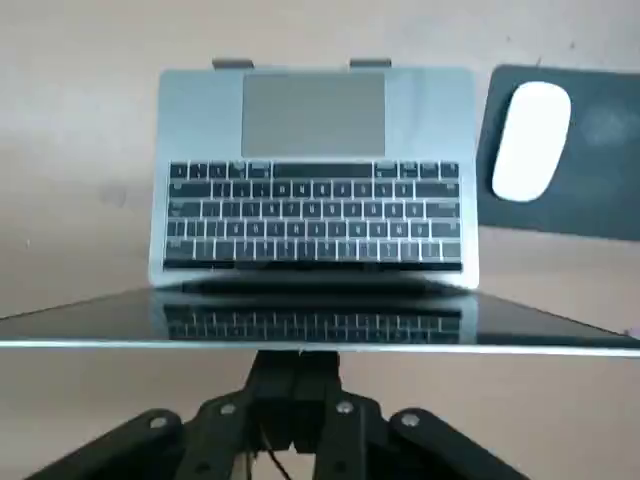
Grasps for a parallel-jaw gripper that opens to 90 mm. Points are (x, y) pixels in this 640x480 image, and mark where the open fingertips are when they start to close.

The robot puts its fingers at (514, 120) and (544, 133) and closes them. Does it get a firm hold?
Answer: No

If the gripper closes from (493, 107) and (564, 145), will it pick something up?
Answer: Yes

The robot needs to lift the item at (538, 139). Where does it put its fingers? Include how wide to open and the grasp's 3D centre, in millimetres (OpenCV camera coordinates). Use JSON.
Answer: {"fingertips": [[485, 132], [561, 155]], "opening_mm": 81, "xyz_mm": [203, -102, 389]}

